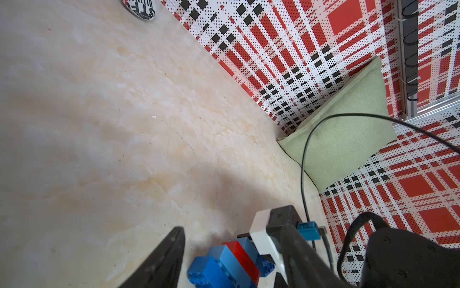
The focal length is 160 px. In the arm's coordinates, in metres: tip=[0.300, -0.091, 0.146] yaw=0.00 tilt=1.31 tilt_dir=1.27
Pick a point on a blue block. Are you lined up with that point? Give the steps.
Blue block: at (219, 252)
Where the gripper would land if lowered vertically: (133, 258)
Offset right in the image ≈ 0.094 m
Offset up in the image ≈ 0.012 m
Image right, in the arm's axes = (cos(yaw), sin(yaw)) = (cos(0.00), sin(0.00)) = (1.000, 0.000)
Image up, in the arm's axes = (-sin(yaw), cos(yaw)) = (0.000, 1.000)
Move = offset right × image right + offset up × image up = 0.094 × (1.000, 0.000) + 0.012 × (0.000, 1.000) = (0.094, 0.012) m
Target = tip + move = (0.300, -0.091) + (0.094, 0.012) = (0.394, -0.079) m
Length of the move = √(0.094² + 0.012²) = 0.095 m
Lined up (within 0.02 m)? 0.095 ≥ 0.02, so no
